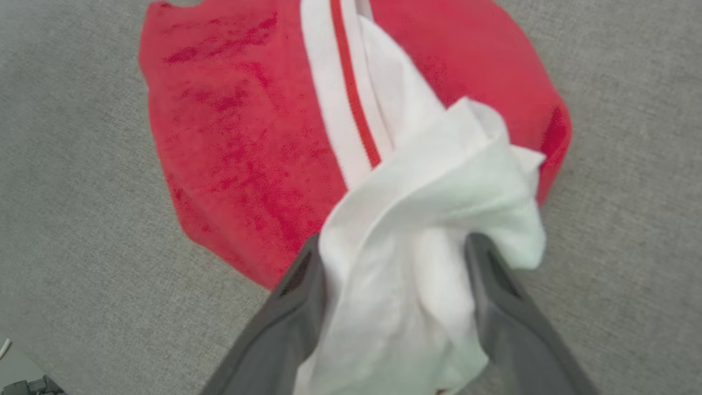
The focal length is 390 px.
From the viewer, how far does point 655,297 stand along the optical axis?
13.1cm

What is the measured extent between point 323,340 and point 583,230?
0.116 metres

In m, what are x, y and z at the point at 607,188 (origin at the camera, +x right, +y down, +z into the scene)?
(0.107, -0.004, 0.150)

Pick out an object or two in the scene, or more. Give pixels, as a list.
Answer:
- jersey (238,123)

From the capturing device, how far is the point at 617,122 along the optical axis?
0.159 meters

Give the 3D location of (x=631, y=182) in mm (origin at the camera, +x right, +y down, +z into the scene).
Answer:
(117, -7, 148)

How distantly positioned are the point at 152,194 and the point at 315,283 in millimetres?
149

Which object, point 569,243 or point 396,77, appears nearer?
point 396,77

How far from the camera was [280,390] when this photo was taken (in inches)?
2.83

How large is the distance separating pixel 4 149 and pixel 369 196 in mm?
260

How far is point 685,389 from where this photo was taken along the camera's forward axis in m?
0.120

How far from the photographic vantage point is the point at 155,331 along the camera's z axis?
0.602 feet

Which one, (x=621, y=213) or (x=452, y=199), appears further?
(x=621, y=213)

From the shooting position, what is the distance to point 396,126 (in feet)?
0.362

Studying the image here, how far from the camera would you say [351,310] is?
0.091 metres

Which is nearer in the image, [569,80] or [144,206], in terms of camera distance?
[569,80]

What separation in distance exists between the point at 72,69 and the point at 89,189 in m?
0.083

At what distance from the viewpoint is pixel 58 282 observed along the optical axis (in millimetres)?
206
